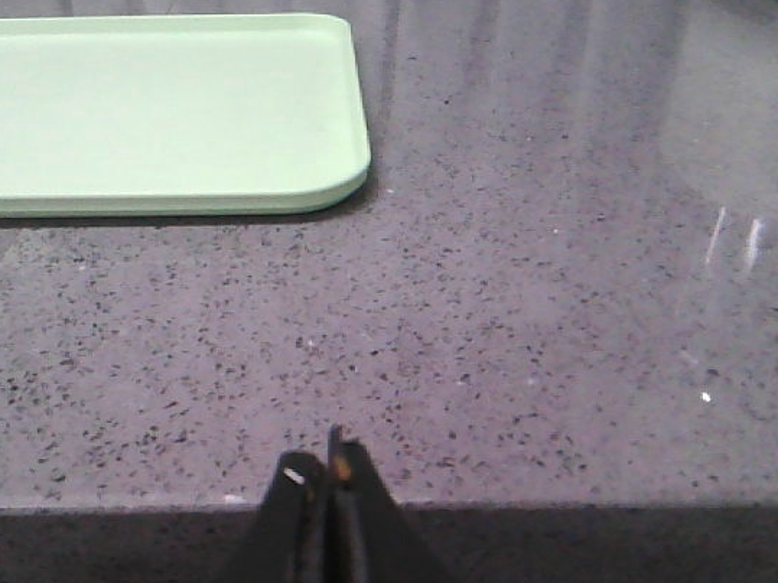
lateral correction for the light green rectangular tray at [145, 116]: Left.
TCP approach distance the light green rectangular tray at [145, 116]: 27.6 cm.
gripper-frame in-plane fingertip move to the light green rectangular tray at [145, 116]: Left 9.0 cm, up 3.6 cm.
